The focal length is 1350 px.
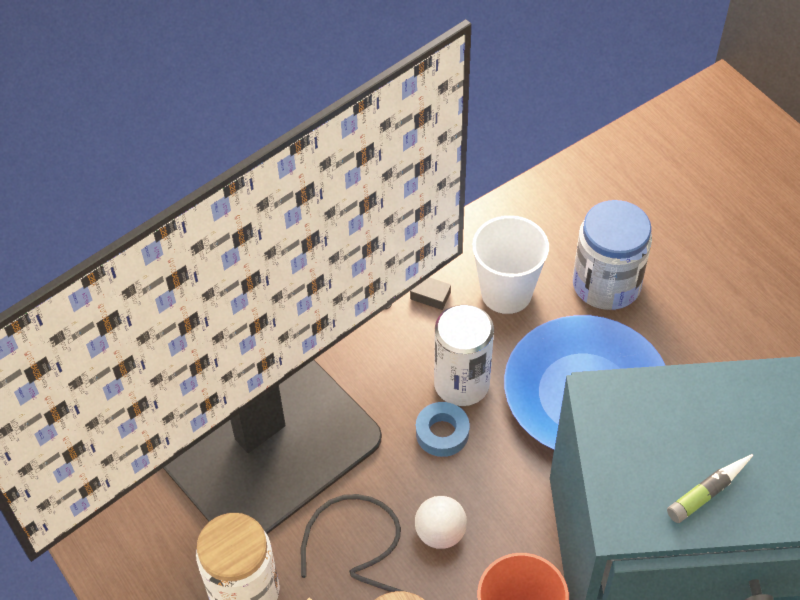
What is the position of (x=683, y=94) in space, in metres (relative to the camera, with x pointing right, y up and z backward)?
(0.391, 0.284, -1.866)

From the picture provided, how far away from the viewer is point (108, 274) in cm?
113.9

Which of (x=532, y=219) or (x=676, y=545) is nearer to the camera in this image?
(x=676, y=545)

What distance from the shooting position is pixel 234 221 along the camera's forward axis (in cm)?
121.4

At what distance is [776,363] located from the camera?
1353 mm

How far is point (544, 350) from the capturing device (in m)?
1.62

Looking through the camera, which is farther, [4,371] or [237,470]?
[237,470]

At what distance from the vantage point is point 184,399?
135.3cm

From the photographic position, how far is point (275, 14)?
320.6 cm

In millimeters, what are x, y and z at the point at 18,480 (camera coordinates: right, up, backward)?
(-351, -166, -1245)

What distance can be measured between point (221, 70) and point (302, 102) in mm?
216

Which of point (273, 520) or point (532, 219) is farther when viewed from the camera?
point (532, 219)

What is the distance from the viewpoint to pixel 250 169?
46.51 inches

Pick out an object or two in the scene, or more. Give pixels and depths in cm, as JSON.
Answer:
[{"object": "ball", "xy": [440, 522], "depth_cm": 144.3}, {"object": "jar", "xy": [612, 254], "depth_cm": 157.0}]

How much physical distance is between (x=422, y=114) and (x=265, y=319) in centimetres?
25.8

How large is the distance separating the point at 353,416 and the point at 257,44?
1.76m

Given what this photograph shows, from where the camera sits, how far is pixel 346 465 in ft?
5.03

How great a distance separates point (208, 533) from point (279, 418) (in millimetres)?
211
